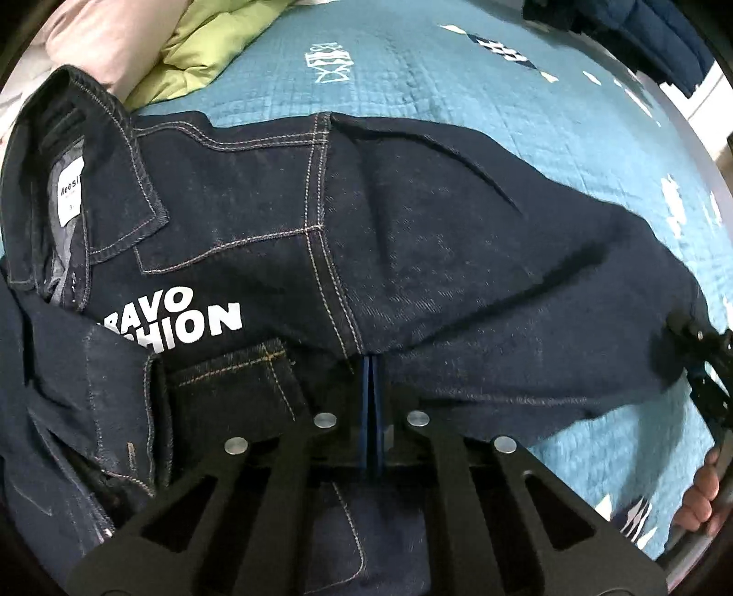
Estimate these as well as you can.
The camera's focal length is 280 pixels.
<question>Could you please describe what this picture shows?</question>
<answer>A dark denim jacket with white lettering lies spread out on a patterned blue-green bed cover, with black gripper jaws in front of it and part of a hand holding a tool at the right.</answer>
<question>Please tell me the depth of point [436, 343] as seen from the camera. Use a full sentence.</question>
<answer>The distance between the lens and point [436, 343] is 118mm.</answer>
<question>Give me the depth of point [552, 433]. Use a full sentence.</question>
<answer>Relative to the camera, point [552, 433] sits at a depth of 115mm.</answer>
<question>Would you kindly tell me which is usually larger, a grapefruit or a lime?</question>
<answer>A grapefruit</answer>
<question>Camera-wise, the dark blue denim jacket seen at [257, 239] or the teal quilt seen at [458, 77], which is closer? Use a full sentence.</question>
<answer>The dark blue denim jacket seen at [257, 239] and the teal quilt seen at [458, 77] differ in depth, and the closer of them is the dark blue denim jacket.</answer>
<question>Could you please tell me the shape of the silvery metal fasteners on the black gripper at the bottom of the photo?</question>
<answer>Round</answer>
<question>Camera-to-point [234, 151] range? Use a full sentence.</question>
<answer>From where the picture was taken, point [234, 151] is about 136mm away.</answer>
